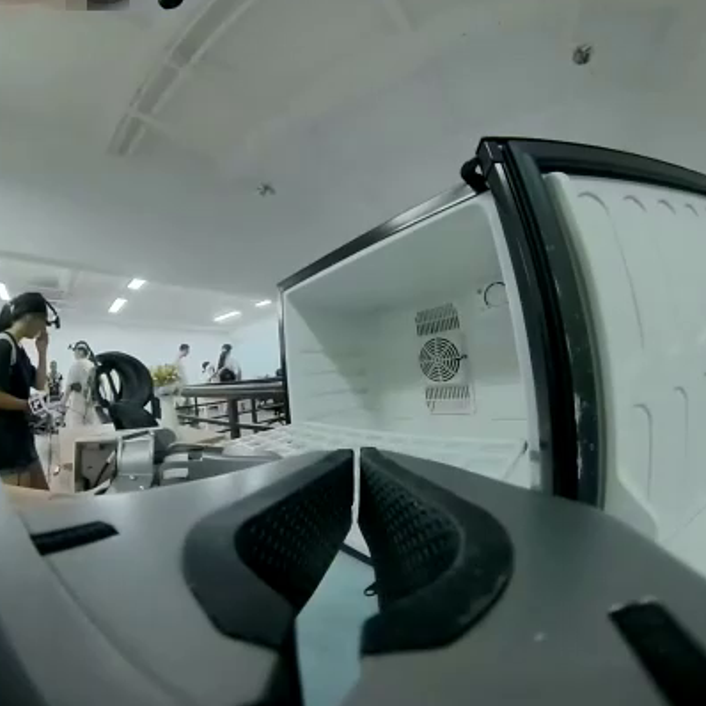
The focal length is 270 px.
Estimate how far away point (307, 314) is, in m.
0.493
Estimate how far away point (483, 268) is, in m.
0.382
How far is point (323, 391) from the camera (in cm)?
48.3
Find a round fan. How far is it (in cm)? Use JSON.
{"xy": [440, 359], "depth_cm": 46.6}
